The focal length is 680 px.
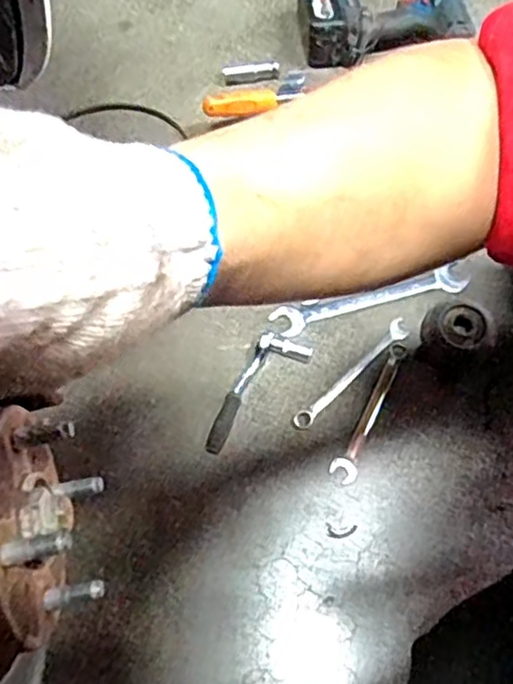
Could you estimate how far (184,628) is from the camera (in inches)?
28.33

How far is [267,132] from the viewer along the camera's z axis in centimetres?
24.9

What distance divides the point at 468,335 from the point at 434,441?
0.129 m

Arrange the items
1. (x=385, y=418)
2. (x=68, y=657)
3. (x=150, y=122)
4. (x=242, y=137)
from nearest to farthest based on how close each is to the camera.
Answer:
(x=242, y=137) → (x=68, y=657) → (x=385, y=418) → (x=150, y=122)

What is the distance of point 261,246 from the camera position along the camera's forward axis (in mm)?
237

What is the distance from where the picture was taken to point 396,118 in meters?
0.271

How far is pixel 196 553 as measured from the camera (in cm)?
74.8

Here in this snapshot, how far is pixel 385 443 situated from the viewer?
0.772 m

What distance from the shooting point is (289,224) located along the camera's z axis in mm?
240

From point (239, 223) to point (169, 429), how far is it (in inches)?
23.32

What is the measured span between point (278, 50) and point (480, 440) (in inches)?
24.50

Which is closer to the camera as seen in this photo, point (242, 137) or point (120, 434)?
point (242, 137)

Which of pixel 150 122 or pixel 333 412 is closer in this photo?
pixel 333 412

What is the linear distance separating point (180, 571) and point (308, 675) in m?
0.163

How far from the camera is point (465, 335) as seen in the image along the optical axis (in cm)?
78.2

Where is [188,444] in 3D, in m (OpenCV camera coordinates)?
(-0.073, 0.113, 0.788)

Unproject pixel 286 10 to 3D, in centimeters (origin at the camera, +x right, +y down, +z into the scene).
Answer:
(4.6, -50.6, 100.7)

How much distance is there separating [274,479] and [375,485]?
0.110 m

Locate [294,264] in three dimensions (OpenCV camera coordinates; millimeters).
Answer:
(15, -29, 256)

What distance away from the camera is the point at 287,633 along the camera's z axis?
714mm

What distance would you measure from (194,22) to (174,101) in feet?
0.491

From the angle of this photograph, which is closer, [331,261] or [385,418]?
[331,261]

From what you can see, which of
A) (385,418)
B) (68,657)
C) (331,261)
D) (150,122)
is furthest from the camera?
(150,122)
